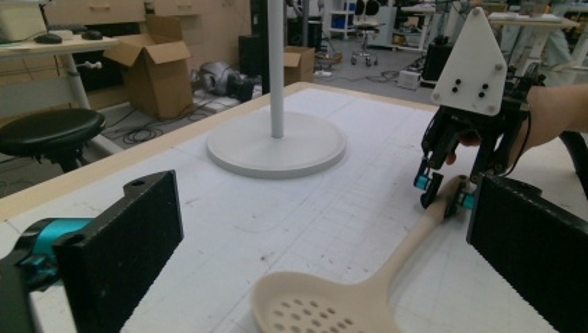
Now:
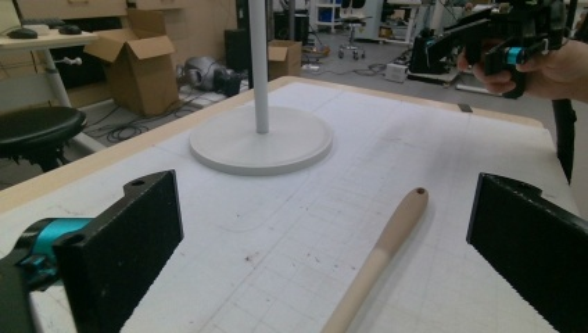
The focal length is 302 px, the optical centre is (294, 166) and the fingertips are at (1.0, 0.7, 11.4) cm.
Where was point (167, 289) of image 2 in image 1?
[185, 284]
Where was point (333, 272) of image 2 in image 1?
[346, 274]
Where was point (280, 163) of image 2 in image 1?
[295, 166]
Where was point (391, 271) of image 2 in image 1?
[405, 275]
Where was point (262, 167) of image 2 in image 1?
[277, 170]
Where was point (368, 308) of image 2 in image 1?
[380, 310]
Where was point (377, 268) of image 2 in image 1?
[391, 272]
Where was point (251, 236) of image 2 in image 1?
[267, 237]
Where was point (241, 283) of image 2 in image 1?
[257, 281]
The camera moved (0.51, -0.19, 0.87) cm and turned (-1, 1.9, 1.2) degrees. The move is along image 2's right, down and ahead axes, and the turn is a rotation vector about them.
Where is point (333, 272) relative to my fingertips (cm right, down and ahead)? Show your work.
Same point in image 1: (346, 274)
Lens distortion: small
Without the rotation = (346, 274) rotated by (1, -1.9, -1.2) degrees = (338, 267)
Disparity in x = 338 − 333 = 5 px, too small to triangulate
Depth ≈ 24.7 cm
Right of the camera = (x − centre x) × depth / focal length = (333 − 294) × 24.7 / 302 = 3.2 cm
Down from the camera = (y − centre y) × depth / focal length = (272 − 166) × 24.7 / 302 = 8.7 cm
From the fingertips = (right, down, depth) − fingertips = (3.2, 8.7, 24.7) − (1.0, 0.7, 11.4) = (2.2, 8.0, 13.3) cm
Between the fingers? no
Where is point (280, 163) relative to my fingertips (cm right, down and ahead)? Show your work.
Same point in image 1: (295, 166)
Lens distortion: small
Without the rotation = (295, 166) rotated by (1, -1.9, -1.2) degrees = (285, 161)
Disparity in x = 285 − 280 = 5 px, too small to triangulate
Depth ≈ 37.2 cm
Right of the camera = (x − centre x) × depth / focal length = (280 − 294) × 37.2 / 302 = -1.7 cm
Down from the camera = (y − centre y) × depth / focal length = (163 − 166) × 37.2 / 302 = -0.4 cm
From the fingertips = (right, down, depth) − fingertips = (-1.7, -0.4, 37.2) − (1.0, 0.7, 11.4) = (-2.7, -1.1, 25.8) cm
Between the fingers? no
